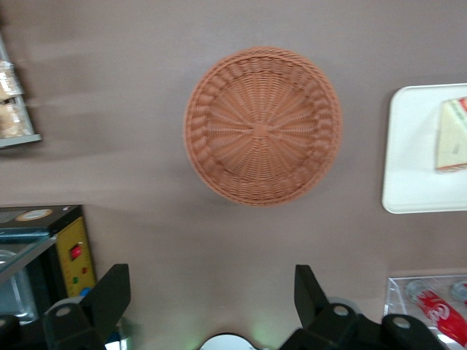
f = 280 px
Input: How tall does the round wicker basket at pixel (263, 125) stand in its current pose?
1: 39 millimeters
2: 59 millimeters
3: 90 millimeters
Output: 2
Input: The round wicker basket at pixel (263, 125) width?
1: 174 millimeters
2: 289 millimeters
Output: 2
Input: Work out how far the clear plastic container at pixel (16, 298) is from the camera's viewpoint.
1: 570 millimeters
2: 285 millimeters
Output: 1
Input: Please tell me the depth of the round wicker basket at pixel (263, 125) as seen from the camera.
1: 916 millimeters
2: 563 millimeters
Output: 2
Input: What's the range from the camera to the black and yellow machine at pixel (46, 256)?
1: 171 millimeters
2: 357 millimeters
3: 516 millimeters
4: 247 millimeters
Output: 3
